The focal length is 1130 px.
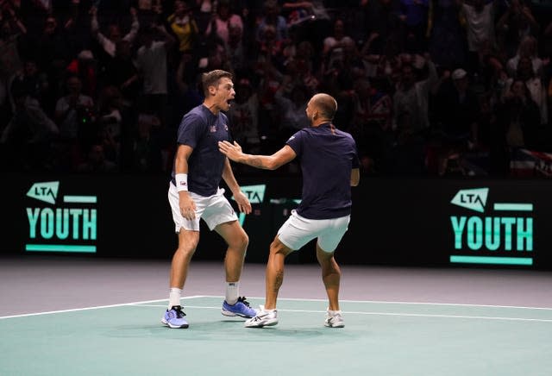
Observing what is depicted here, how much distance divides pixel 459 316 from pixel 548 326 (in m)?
1.01

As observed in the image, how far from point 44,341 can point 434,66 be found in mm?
10797

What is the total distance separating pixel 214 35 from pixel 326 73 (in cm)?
235

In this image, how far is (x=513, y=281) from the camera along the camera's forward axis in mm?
14570

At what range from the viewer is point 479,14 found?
1812 centimetres

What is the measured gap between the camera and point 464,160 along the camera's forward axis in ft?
55.4

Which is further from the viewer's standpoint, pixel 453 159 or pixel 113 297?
pixel 453 159

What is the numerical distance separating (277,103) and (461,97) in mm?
2923

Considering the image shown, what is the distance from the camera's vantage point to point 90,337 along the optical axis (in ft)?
29.3

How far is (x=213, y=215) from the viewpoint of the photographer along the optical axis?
33.1ft

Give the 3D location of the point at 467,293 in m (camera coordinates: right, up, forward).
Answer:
(2.23, -1.23, 13.18)

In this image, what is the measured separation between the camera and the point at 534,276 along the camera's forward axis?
1520 centimetres

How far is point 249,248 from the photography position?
1692 cm

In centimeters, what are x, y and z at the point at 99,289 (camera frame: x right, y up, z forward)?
(-208, -120, 1340)

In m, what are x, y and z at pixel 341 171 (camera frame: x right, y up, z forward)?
(0.55, 0.14, 9.50)

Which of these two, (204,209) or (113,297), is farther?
(113,297)

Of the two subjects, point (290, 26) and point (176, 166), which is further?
point (290, 26)

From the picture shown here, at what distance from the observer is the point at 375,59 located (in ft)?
61.1

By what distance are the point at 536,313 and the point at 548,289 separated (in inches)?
108

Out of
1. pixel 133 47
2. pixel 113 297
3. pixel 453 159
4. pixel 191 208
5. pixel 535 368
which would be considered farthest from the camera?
pixel 133 47

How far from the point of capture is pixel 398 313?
10.9 meters

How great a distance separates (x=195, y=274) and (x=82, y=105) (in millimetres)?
5005

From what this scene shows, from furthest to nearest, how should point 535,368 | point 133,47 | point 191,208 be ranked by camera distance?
point 133,47 → point 191,208 → point 535,368
